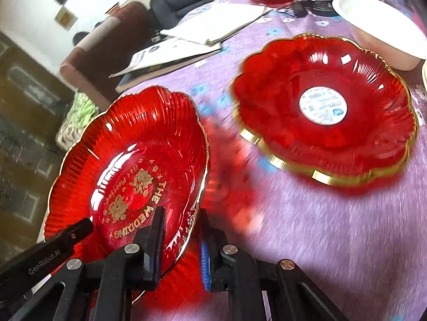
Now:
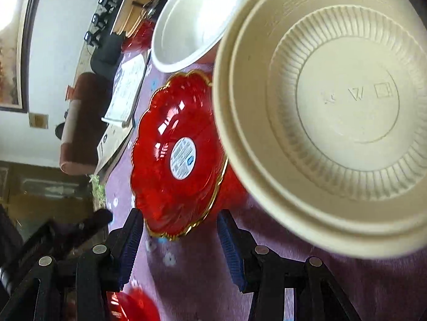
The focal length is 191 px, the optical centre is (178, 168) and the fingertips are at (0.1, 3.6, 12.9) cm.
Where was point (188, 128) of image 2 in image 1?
[341, 85]
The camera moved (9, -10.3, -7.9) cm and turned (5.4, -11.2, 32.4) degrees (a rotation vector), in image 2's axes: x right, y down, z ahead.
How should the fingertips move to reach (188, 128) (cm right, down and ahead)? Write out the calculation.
In image 1: (341, 85)
Lens distortion: too large to triangulate
Estimated depth ≈ 17.9 cm
Right of the camera = (x − centre x) × depth / focal length = (188 − 178) × 17.9 / 191 = 0.9 cm
Down from the camera = (y − centre y) × depth / focal length = (128 − 168) × 17.9 / 191 = -3.7 cm
Offset = (right, down, depth) − fingertips = (0.9, -3.7, 17.9) − (0.1, 3.6, 12.9) = (0.8, -7.3, 5.0) cm
If I closed now, would that point be between the fingertips? no
